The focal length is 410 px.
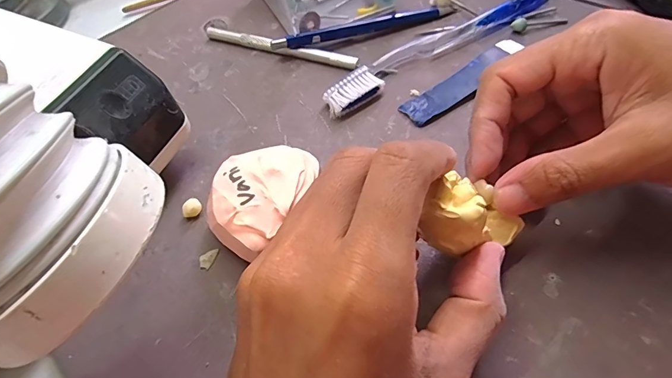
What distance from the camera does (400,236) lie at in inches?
4.35

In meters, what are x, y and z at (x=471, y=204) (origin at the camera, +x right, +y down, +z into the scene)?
(0.046, 0.005, 0.142)

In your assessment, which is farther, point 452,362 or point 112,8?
point 112,8

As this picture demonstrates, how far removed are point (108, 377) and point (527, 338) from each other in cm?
18.0

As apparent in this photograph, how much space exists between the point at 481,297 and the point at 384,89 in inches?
6.08

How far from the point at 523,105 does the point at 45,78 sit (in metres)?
0.219

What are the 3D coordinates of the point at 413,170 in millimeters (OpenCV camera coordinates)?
(22, -5, 119)

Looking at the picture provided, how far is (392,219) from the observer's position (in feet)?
0.366

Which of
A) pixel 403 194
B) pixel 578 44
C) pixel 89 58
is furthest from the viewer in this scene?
pixel 89 58

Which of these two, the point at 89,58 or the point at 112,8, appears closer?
the point at 89,58

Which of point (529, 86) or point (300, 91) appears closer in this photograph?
point (529, 86)

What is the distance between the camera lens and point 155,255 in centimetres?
20.5

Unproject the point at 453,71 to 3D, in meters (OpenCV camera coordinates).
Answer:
(0.076, -0.076, 0.267)

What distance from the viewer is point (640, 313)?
0.181m

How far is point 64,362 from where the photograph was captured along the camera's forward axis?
0.577 feet

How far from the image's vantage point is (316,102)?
25.7cm

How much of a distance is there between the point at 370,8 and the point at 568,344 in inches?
9.46

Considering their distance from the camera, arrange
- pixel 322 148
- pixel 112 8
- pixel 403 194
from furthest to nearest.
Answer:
pixel 112 8
pixel 322 148
pixel 403 194

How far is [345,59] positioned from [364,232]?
0.186 meters

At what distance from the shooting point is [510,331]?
0.585ft

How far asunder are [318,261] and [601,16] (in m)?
0.150

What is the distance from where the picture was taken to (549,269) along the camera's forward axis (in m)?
0.194

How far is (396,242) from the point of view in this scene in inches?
4.31
